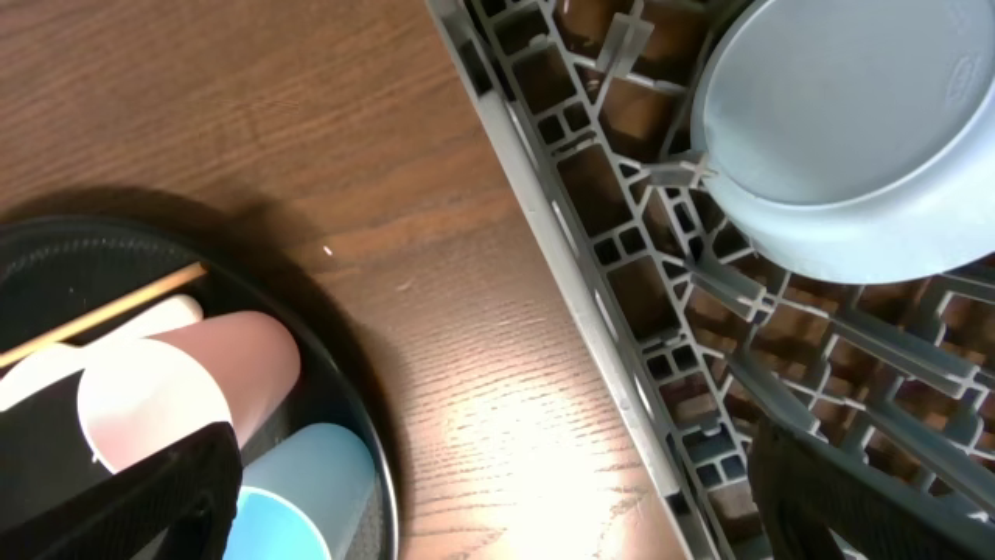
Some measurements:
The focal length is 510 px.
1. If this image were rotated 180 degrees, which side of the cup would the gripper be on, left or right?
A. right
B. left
B
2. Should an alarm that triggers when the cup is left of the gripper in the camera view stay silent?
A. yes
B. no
B
